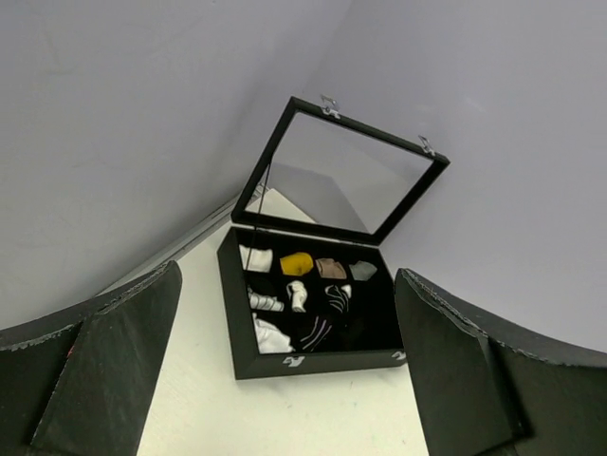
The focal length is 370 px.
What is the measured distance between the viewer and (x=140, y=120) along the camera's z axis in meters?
0.37

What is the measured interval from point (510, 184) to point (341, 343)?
1.423 feet

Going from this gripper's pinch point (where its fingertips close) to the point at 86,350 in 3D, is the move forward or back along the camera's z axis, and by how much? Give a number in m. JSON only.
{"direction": "back", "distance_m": 0.064}

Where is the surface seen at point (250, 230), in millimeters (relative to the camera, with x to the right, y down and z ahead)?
(-93, 0, 673)

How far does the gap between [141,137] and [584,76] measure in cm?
66.2

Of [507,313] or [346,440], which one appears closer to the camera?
[346,440]

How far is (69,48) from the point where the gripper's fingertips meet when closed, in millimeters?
240

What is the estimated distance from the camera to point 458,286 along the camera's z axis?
0.83 m

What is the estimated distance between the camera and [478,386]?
0.260 ft

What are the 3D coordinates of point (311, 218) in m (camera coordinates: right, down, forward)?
(0.022, -0.027, 0.888)

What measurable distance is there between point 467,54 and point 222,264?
56.0 centimetres

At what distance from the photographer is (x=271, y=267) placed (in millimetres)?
677

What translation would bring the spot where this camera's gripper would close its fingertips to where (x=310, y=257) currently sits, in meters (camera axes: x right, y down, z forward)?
(0.023, 0.036, 0.586)

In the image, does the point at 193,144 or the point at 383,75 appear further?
the point at 383,75

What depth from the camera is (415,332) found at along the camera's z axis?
0.403 feet

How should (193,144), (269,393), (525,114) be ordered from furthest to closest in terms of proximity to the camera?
(525,114) > (269,393) > (193,144)

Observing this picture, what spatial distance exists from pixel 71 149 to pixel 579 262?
0.84 metres

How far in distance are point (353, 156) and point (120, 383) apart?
0.64 metres

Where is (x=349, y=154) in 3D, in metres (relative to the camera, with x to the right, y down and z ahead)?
(0.088, -0.141, 0.692)

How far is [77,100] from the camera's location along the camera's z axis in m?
0.29

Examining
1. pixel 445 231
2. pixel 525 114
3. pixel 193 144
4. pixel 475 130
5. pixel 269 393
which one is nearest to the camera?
pixel 193 144

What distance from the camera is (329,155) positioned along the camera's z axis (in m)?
0.68

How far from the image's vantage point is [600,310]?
728 millimetres

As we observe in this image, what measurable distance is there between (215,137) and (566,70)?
565 mm

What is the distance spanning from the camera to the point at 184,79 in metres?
0.39

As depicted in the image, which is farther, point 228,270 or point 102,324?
point 228,270

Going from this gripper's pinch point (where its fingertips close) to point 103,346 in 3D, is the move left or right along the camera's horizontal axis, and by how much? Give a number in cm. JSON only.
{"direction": "left", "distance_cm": 4.4}
